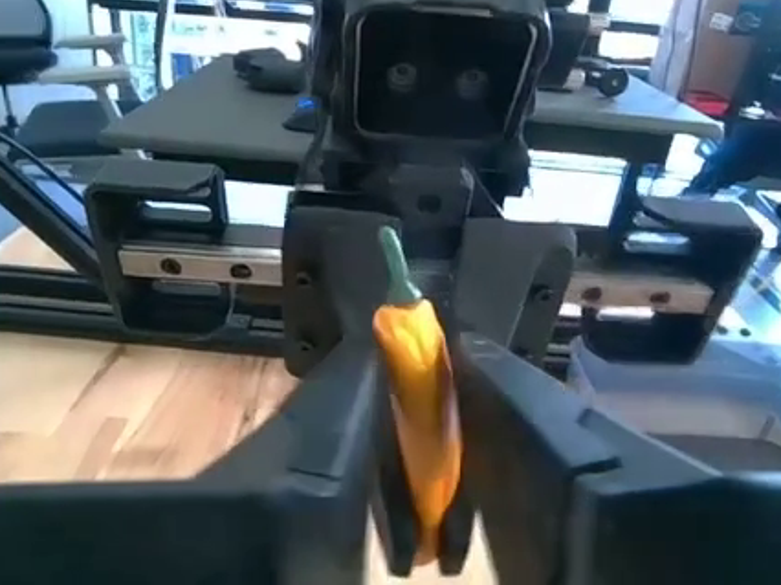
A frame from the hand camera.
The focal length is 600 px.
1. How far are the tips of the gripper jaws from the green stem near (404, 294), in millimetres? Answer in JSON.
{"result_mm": 13}
